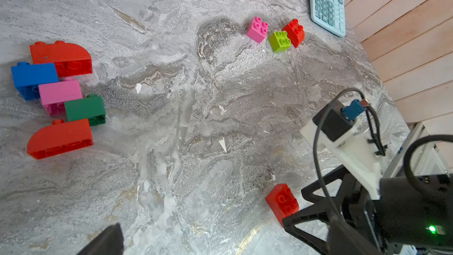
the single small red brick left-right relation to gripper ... Right
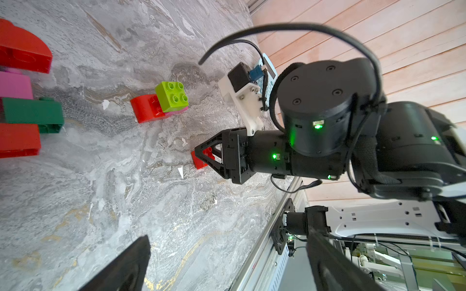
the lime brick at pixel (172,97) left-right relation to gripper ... Left
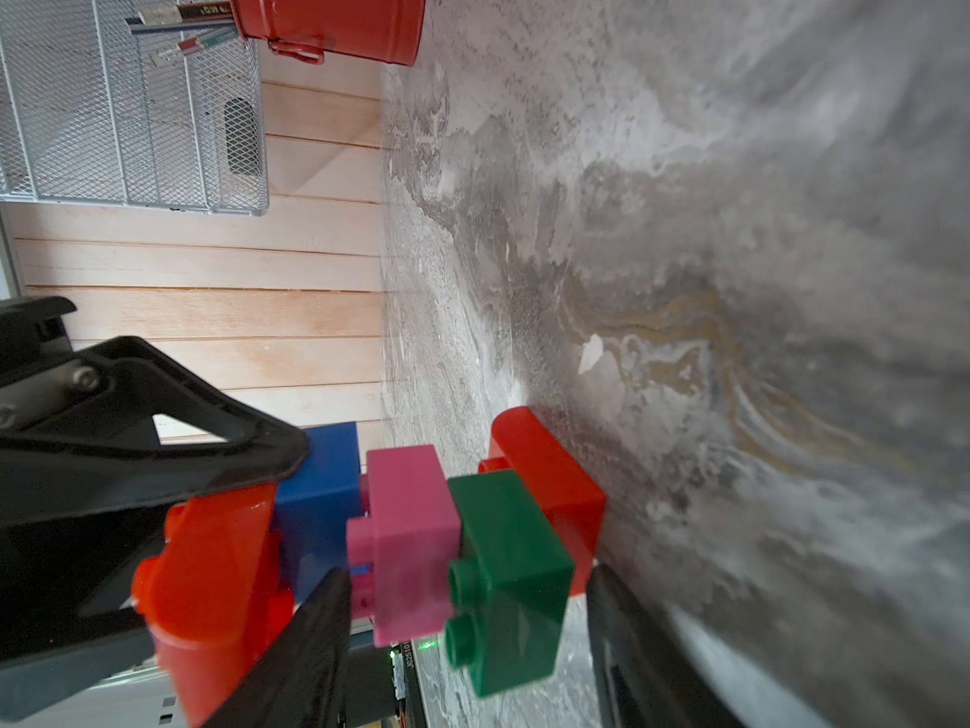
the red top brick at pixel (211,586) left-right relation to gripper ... Left
